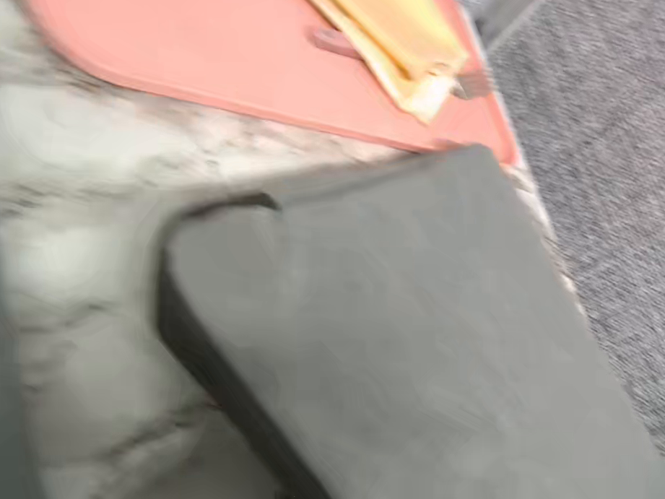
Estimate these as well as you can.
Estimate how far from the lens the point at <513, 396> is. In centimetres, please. Around 22.3 cm
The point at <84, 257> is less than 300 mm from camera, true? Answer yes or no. Yes
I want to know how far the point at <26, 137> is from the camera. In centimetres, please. Around 19.6 cm
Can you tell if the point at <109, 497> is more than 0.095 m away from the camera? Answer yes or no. Yes
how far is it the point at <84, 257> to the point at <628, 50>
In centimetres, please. Around 54.2 cm
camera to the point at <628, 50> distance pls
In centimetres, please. Around 49.6 cm
